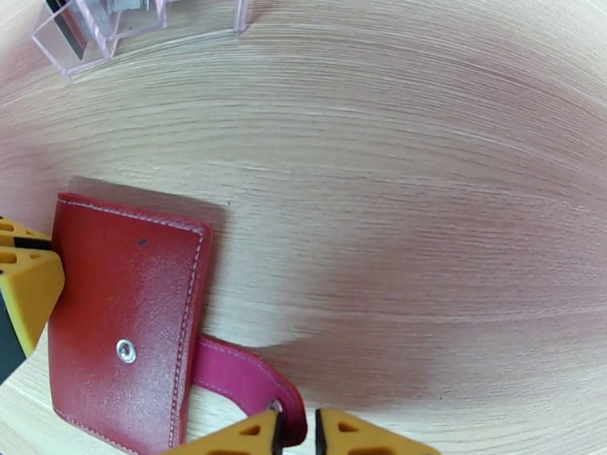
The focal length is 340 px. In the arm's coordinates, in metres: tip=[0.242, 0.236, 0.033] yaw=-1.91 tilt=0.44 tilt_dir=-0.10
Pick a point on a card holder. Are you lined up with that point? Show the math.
Card holder: pixel (127, 354)
Going straight down, the gripper lands at: (303, 415)
Offset right in the picture ~ -0.067 m
Offset up in the picture ~ 0.010 m
Picture right, in the arm's axes = (cos(yaw), sin(yaw)) = (cos(-1.91), sin(-1.91)) = (-0.333, -0.943)
Picture up, in the arm's axes = (-sin(yaw), cos(yaw)) = (0.943, -0.333)
Move = offset right * picture right + offset up * picture up = -0.067 * (-0.333, -0.943) + 0.010 * (0.943, -0.333) = (0.032, 0.060) m
Goal = tip + move = (0.242, 0.236) + (0.032, 0.060) = (0.274, 0.296) m
Distance to move = sqrt(0.032**2 + 0.060**2) = 0.068 m
Lined up (within 0.02 m)? 0.068 >= 0.02, so no
